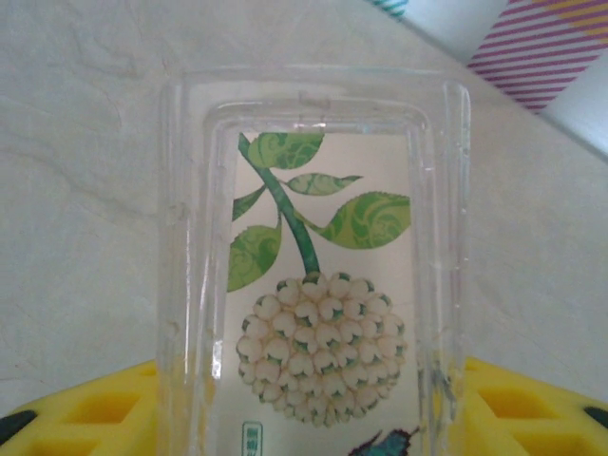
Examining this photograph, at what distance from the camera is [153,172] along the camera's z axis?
325 mm

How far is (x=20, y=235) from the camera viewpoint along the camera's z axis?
301 millimetres

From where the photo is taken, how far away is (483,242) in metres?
0.321

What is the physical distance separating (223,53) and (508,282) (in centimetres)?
33.9

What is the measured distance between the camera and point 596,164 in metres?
0.353

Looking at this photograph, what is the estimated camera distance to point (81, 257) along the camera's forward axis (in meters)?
0.298

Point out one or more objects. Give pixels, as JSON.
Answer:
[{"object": "clear bottle", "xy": [313, 285]}]

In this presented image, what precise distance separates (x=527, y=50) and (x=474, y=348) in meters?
0.271

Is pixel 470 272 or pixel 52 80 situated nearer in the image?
pixel 470 272

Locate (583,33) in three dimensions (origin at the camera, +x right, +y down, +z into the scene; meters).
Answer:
(0.232, -0.159, 0.302)

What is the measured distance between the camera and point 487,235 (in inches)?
12.72

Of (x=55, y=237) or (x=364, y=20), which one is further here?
(x=364, y=20)

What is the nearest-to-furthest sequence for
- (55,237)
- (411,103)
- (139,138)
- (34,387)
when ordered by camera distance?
1. (34,387)
2. (55,237)
3. (139,138)
4. (411,103)

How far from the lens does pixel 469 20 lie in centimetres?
35.6

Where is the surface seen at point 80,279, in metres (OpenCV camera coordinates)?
(-0.173, 0.040, 0.292)

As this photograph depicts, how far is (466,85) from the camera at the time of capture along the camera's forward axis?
0.375m

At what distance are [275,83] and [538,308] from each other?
1.018 feet

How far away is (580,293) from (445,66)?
0.248m
